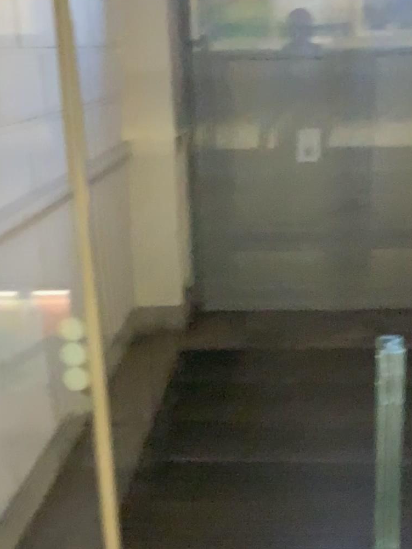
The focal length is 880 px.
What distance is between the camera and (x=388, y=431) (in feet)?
11.4

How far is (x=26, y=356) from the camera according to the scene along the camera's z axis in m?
4.96

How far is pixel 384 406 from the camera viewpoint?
134 inches

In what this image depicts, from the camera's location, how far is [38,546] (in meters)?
4.83

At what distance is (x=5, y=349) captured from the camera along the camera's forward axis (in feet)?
15.5

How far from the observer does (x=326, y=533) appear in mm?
4834

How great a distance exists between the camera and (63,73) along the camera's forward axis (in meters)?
3.25
